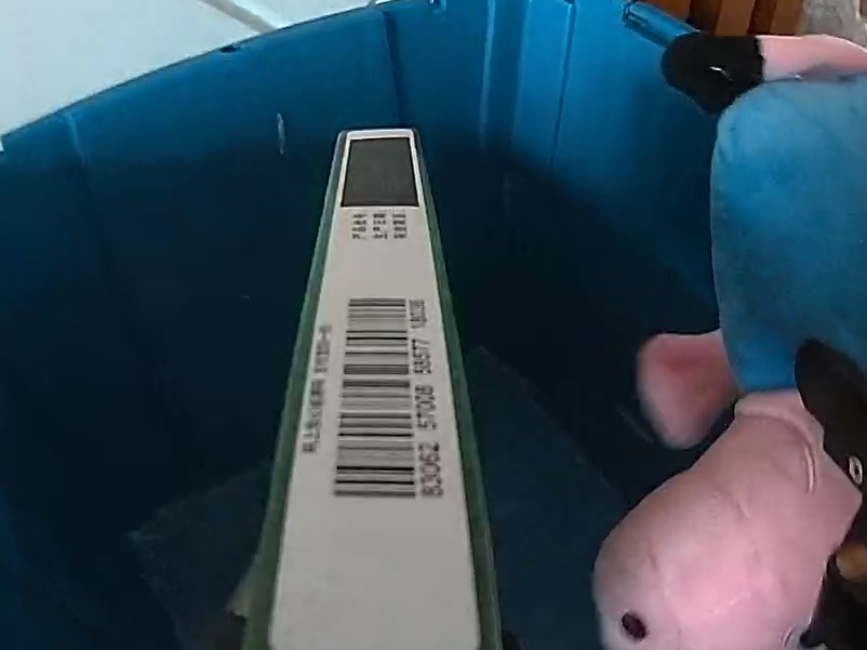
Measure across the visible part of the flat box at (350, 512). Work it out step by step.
Real size: about 2.4 cm
Opposite edges: (266, 514), (485, 510)
Size in pixels = sqrt((485 - 266)^2 + (514 - 510)^2) = 219 px
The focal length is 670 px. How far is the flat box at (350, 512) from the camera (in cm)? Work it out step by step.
Depth = focal length * real size / size in pixels = 670 * 2.4 / 219 = 7.3 cm
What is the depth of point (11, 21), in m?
0.386
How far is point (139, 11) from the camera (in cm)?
43.9
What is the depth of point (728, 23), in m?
0.569
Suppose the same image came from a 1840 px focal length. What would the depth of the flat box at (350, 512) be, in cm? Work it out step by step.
Depth = focal length * real size / size in pixels = 1840 * 2.4 / 219 = 20.2 cm
